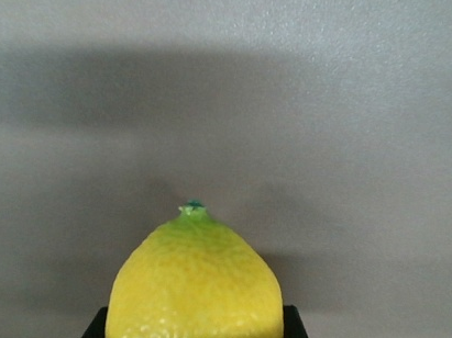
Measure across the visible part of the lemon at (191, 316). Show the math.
Actual span ≈ 5.2 cm
Edge pixels: (108, 316), (282, 316)
Span in pixels = 282 - 108 = 174 px
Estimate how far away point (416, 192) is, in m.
0.162
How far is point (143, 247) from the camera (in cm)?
13.6
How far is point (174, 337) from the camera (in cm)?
11.2
